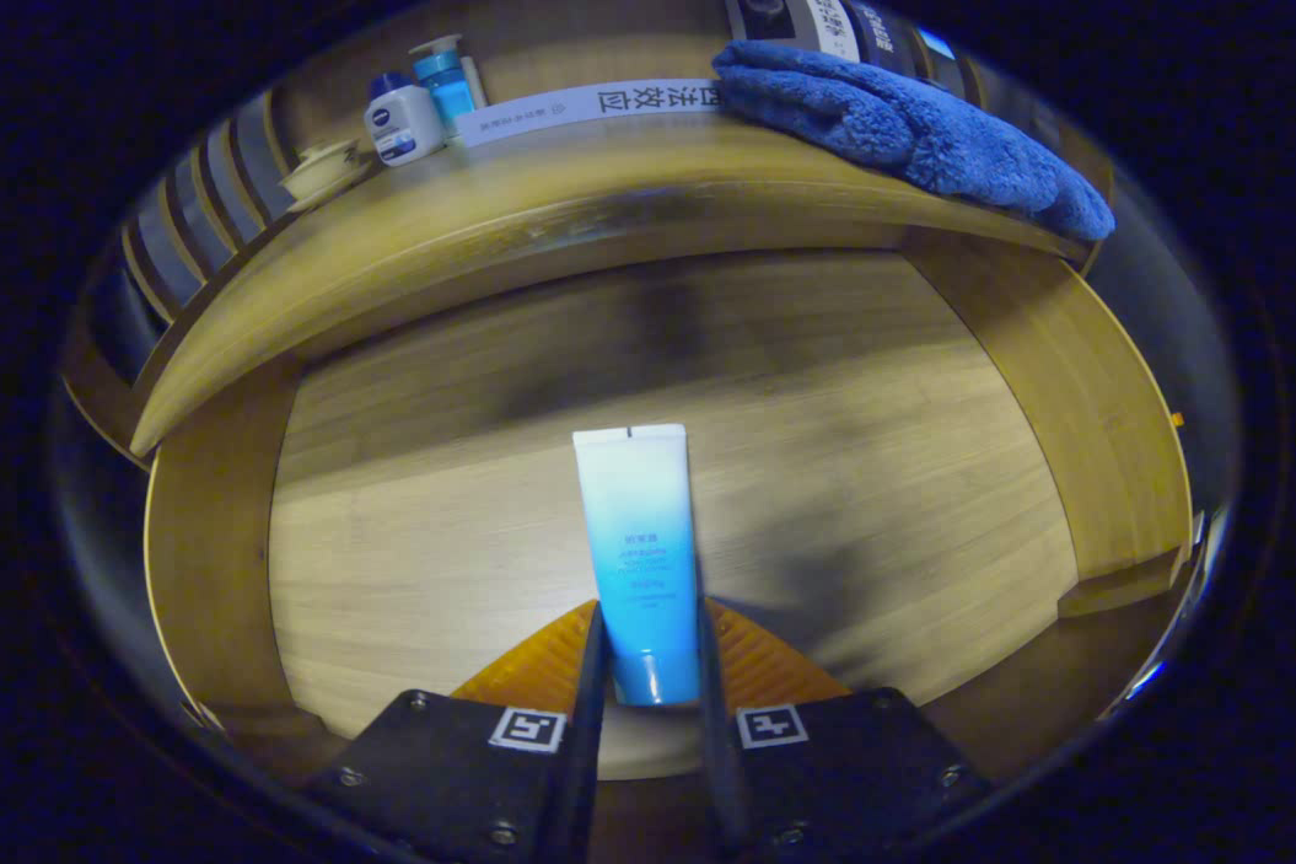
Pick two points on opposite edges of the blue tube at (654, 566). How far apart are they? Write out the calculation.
Real size ≈ 3.6 cm
Opposite edges: (593, 573), (698, 562)
Size in the image = sqrt((698 - 593)^2 + (573 - 562)^2) = 106 px
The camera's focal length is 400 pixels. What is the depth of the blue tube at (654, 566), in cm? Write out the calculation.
Distance from the camera = focal length * real size / size in the image = 400 * 3.6 / 106 = 13.6 cm
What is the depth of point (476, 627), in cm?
14.8
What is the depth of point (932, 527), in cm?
14.9
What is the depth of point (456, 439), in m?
0.187
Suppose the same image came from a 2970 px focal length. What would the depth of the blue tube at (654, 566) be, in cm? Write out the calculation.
Distance from the camera = focal length * real size / size in the image = 2970 * 3.6 / 106 = 100.9 cm
